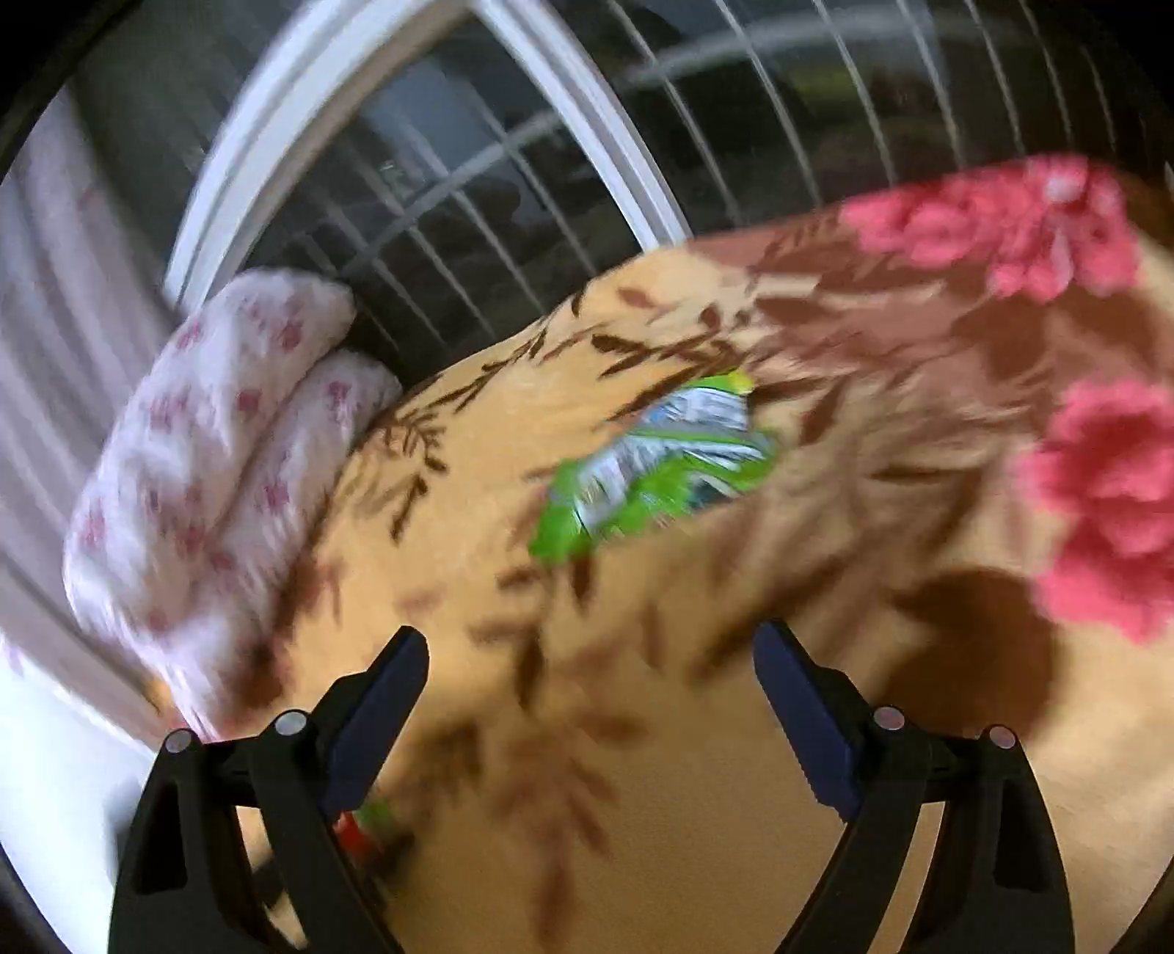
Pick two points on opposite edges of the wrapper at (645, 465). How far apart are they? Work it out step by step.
Physical size ≈ 11.4 cm
Edges: (547, 504), (752, 424)
Apparent size = sqrt((752 - 547)^2 + (504 - 424)^2) = 220 px
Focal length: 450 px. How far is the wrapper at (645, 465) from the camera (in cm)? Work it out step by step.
Distance from the camera = focal length * physical size / apparent size = 450 * 11.4 / 220 = 23.3 cm
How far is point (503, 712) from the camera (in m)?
0.217
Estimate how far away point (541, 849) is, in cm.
16.0
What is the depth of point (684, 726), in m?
0.174
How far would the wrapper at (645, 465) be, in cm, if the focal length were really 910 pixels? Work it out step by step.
Distance from the camera = focal length * physical size / apparent size = 910 * 11.4 / 220 = 47.2 cm
